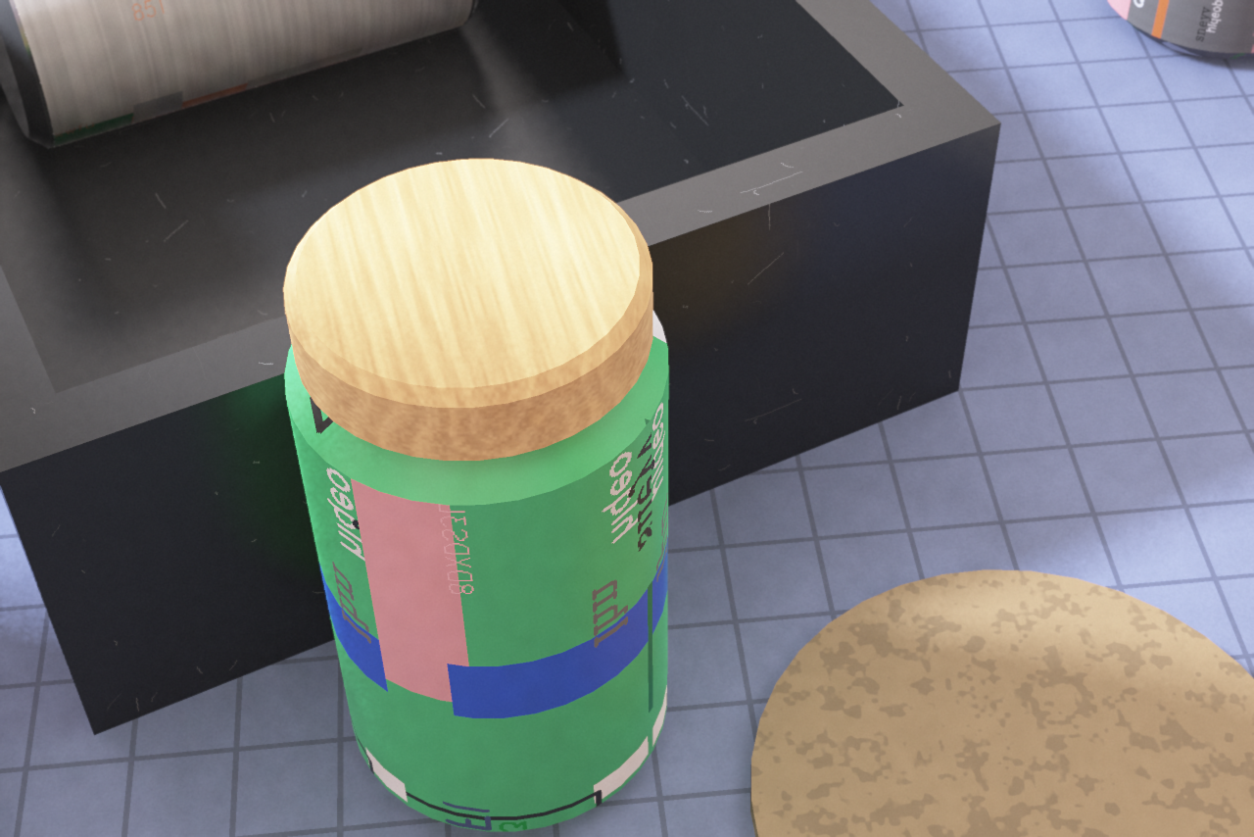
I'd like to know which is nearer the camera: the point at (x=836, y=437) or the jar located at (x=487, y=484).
The jar located at (x=487, y=484) is nearer.

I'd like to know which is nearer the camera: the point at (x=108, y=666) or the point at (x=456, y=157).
The point at (x=108, y=666) is nearer.

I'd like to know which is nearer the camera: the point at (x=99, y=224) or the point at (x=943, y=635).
The point at (x=943, y=635) is nearer.

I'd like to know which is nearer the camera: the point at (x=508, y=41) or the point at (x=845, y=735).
The point at (x=845, y=735) is nearer.

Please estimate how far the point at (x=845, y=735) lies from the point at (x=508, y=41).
approx 0.241 m

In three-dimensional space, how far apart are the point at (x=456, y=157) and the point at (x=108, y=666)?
Close to 0.180 m.

